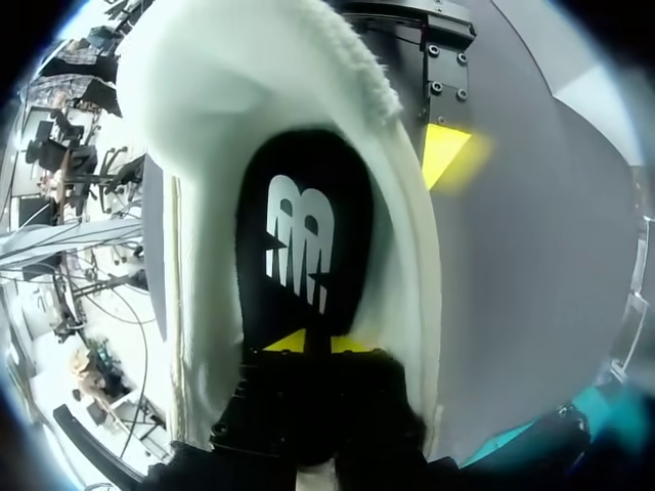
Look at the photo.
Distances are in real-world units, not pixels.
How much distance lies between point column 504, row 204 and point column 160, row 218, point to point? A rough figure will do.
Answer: About 27 cm.
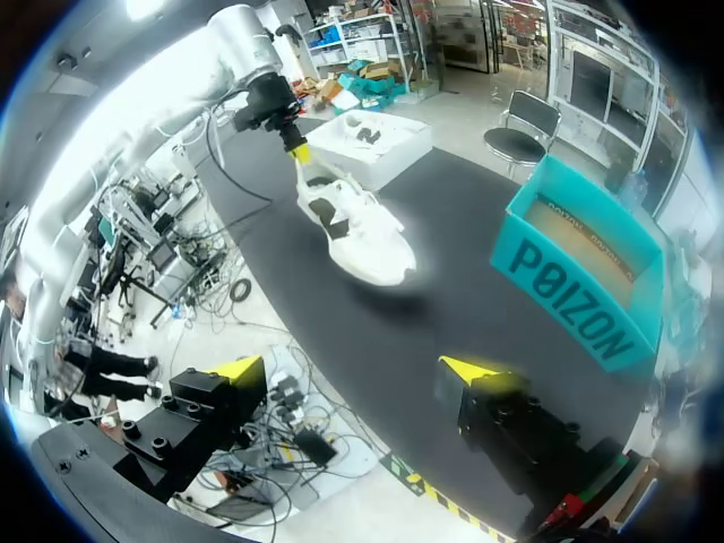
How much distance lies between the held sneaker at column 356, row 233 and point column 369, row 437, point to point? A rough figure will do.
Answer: About 95 cm.
